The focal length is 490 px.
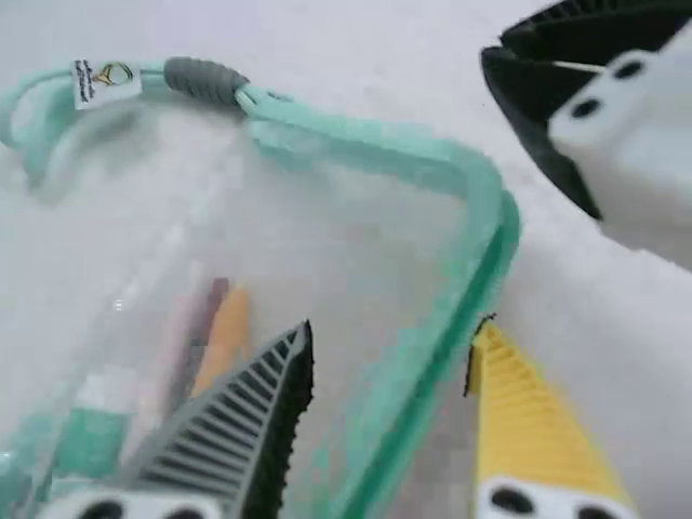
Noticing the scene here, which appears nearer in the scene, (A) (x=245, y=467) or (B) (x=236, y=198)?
(A) (x=245, y=467)

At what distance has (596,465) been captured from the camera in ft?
0.261

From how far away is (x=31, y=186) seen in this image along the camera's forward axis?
0.224 meters

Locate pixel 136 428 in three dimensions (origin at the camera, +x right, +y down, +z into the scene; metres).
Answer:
(-0.076, 0.061, 0.177)

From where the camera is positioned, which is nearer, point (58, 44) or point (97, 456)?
point (97, 456)

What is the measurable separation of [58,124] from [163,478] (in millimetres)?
212

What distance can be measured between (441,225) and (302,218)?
0.060 m

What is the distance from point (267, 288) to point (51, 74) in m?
0.153

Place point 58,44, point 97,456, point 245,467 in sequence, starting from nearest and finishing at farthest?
point 245,467 → point 97,456 → point 58,44

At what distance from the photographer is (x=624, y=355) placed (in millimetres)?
181

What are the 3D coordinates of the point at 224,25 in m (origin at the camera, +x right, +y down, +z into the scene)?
(-0.064, -0.121, 0.254)

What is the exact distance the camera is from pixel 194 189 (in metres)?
0.221

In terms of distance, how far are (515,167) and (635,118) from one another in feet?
0.404

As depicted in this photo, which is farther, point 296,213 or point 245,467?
point 296,213

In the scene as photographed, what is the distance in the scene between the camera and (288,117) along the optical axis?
0.208 m

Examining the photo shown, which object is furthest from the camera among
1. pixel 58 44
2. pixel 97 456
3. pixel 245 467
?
pixel 58 44

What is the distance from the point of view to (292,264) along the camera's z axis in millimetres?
208

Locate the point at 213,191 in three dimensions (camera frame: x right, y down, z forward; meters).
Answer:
(-0.060, -0.030, 0.221)

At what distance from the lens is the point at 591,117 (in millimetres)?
90

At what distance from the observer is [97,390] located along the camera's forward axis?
0.637ft

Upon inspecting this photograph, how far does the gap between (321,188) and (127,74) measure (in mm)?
109

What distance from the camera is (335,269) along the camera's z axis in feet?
0.671

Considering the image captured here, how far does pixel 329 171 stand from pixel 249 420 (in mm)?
140
